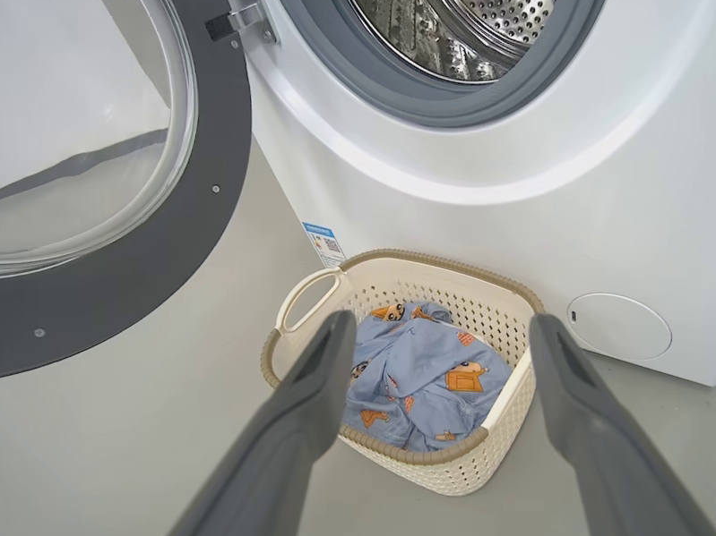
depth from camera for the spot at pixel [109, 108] The camera is separated from the spot at pixel [109, 108] by 425 millimetres.
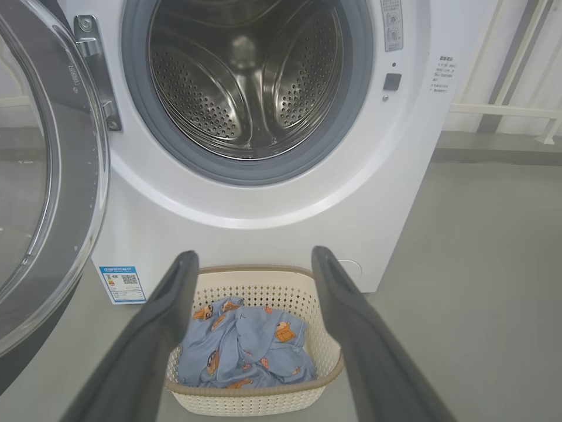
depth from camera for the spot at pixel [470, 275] The camera is separated from the spot at pixel [470, 275] by 754 millimetres.
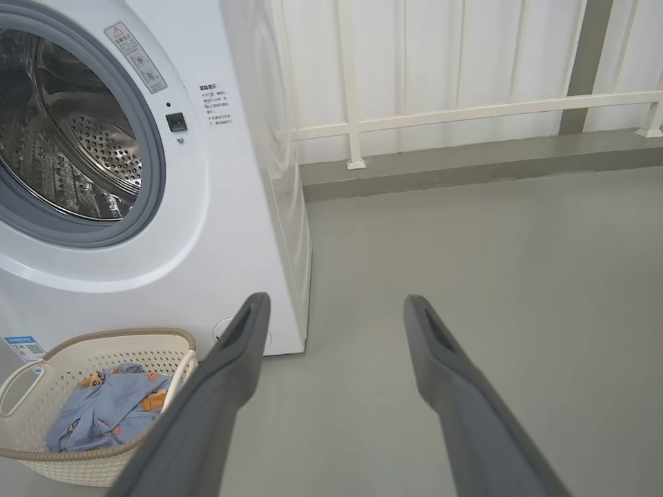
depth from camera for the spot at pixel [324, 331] The camera is separated from the spot at pixel [324, 331] by 709 millimetres.
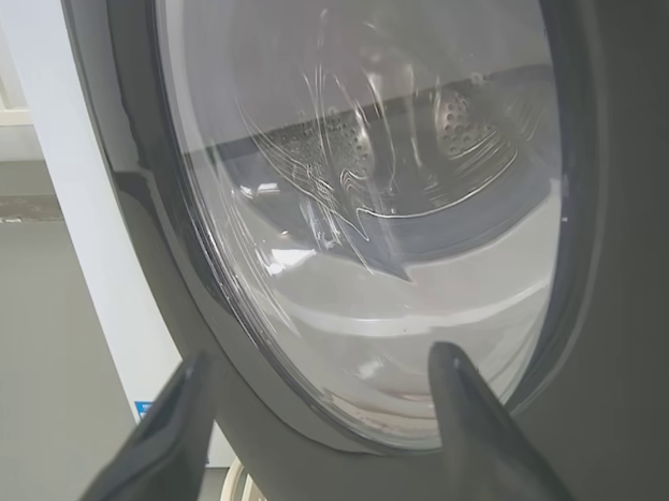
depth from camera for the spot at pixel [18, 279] The camera is separated from the spot at pixel [18, 279] by 1009 millimetres.
